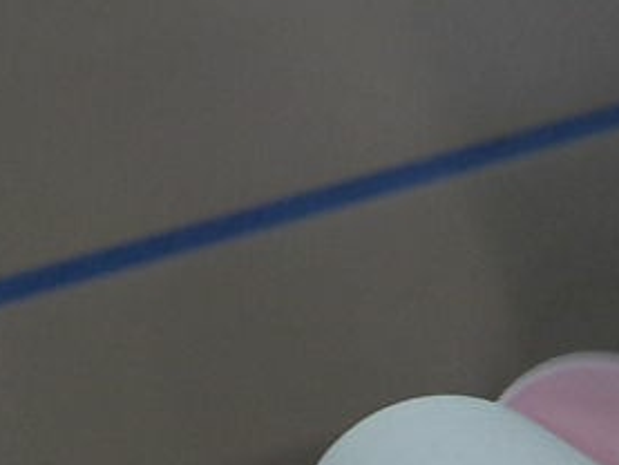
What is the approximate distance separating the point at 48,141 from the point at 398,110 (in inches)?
5.45

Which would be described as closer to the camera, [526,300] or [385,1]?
[526,300]

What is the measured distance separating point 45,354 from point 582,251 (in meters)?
0.204

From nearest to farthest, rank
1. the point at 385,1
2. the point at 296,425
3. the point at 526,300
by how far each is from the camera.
the point at 296,425 → the point at 526,300 → the point at 385,1

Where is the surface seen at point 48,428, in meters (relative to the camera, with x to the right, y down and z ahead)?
(-0.091, 0.068, 0.361)

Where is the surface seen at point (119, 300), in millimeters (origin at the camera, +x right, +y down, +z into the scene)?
(-69, 25, 377)

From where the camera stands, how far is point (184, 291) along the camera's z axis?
0.381 metres

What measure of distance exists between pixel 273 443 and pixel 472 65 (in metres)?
0.171

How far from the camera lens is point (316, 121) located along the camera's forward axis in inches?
16.09

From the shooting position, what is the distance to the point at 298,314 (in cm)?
38.4

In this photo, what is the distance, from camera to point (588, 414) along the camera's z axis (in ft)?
1.067

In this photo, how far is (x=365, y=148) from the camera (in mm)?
408

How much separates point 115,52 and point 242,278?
0.347ft

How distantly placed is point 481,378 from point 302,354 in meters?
0.065

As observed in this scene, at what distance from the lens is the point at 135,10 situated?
41.6 cm

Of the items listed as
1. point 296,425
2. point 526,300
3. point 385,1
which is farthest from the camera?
point 385,1

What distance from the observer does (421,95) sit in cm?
41.8

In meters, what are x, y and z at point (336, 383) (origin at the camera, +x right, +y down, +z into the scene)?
(0.009, 0.054, 0.377)

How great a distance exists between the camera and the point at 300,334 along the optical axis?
15.02 inches

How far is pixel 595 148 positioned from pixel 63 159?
0.684ft

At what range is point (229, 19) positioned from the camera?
41.9 centimetres

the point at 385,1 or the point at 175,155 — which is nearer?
the point at 175,155
